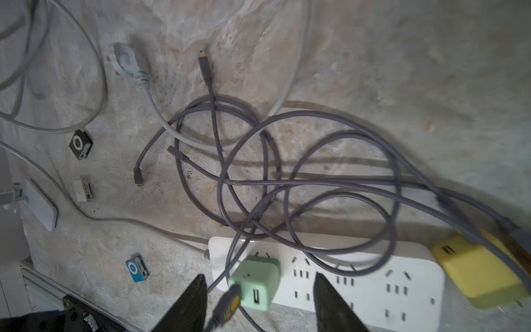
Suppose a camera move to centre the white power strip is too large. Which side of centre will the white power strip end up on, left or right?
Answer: left
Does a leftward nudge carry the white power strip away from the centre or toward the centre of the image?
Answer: toward the centre
